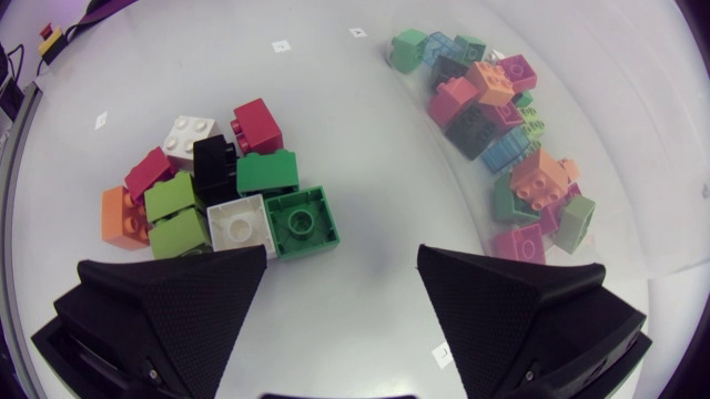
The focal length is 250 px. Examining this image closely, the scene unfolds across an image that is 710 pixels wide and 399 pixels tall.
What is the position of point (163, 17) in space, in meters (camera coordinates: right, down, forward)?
(-0.259, -0.242, 0.226)

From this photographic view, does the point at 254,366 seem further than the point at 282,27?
No

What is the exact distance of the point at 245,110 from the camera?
0.137 metres

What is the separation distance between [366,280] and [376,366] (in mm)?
54

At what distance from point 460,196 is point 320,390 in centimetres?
15.9

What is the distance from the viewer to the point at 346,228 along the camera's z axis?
0.490 feet

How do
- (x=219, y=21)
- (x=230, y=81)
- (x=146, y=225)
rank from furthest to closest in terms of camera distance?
(x=219, y=21) → (x=230, y=81) → (x=146, y=225)

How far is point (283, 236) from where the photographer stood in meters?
0.125

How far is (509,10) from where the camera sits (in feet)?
0.252

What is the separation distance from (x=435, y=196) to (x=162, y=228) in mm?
168

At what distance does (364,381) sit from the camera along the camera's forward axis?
0.113m

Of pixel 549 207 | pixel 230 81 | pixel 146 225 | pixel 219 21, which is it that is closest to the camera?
pixel 549 207

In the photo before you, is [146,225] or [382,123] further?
[382,123]

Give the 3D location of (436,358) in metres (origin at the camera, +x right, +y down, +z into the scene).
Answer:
(0.057, 0.106, 0.122)

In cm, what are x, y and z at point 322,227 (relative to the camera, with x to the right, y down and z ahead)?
(-1.2, 2.1, 13.0)

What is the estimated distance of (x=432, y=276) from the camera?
3.51 inches

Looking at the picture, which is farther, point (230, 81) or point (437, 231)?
point (230, 81)

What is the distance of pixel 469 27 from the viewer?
4.26 inches

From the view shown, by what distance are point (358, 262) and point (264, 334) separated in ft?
0.228

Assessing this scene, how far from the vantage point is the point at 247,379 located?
0.342 ft

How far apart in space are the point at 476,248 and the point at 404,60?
6.28 inches

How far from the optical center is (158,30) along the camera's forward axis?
0.212 m

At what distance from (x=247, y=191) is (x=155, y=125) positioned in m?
0.124
